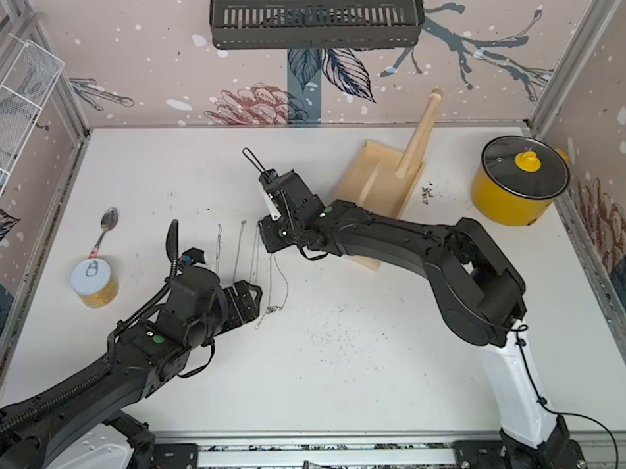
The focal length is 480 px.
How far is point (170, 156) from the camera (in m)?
1.204
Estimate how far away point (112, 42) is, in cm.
108.6
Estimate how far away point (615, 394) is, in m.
0.838
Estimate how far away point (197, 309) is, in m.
0.677
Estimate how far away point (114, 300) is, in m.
0.939
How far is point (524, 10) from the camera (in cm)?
102.9
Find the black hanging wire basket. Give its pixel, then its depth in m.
(287, 12), 1.069 m
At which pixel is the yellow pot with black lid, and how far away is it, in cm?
(519, 177), 97.1 cm
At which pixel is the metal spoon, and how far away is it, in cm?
(109, 218), 103.6 cm
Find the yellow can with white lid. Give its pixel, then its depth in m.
(91, 279), 0.907 m
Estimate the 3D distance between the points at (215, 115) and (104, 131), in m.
0.294
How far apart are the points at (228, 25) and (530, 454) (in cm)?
85.5
